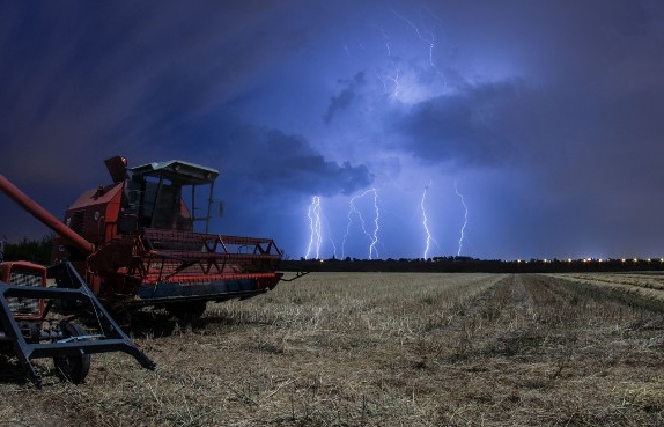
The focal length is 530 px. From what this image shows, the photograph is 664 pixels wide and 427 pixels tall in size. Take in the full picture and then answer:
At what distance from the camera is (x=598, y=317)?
10.9m

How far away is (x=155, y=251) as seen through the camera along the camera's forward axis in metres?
8.84

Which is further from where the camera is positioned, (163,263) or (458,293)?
(458,293)

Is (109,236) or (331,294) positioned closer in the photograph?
(109,236)

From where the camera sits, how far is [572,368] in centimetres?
611

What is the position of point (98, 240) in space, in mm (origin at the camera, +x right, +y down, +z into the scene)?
(-4529, 549, 10882)

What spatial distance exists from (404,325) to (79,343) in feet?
21.4

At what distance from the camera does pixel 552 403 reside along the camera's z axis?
14.9 feet

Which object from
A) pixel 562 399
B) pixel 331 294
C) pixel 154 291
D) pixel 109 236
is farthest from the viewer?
pixel 331 294

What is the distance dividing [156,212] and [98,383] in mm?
5937

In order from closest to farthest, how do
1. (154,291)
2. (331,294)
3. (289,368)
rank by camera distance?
(289,368), (154,291), (331,294)

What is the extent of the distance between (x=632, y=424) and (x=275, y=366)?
13.2 feet

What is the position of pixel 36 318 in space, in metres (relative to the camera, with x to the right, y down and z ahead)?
(-3.94, 1.43, 7.47)

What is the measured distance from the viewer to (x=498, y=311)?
13.1 m

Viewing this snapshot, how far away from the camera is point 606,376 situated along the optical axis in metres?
5.63

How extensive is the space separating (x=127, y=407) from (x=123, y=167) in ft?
25.5

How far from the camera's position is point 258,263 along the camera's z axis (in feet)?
36.7

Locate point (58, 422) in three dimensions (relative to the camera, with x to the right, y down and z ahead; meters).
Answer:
(-2.23, 1.73, 4.50)

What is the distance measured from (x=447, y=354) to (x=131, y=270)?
16.8ft

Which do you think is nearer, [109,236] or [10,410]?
[10,410]

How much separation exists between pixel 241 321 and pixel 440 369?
6.07 meters

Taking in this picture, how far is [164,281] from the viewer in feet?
29.8

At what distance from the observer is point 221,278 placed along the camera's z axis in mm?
10142
